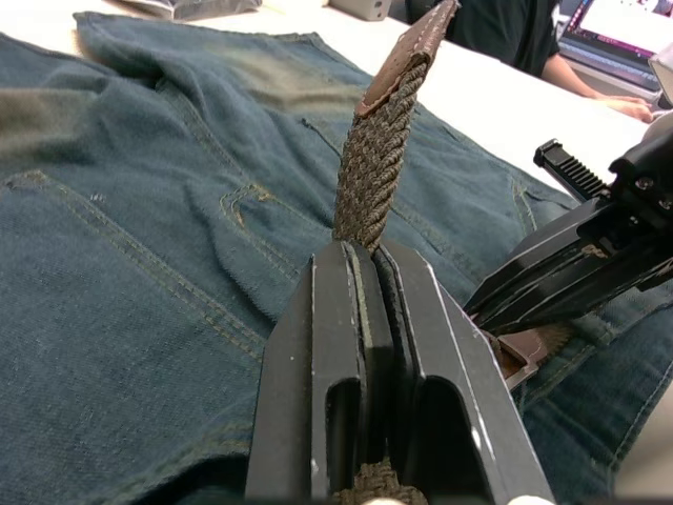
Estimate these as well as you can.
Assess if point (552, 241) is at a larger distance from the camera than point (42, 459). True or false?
True
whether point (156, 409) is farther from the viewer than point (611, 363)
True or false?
False
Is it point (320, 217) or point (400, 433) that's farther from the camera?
Point (320, 217)
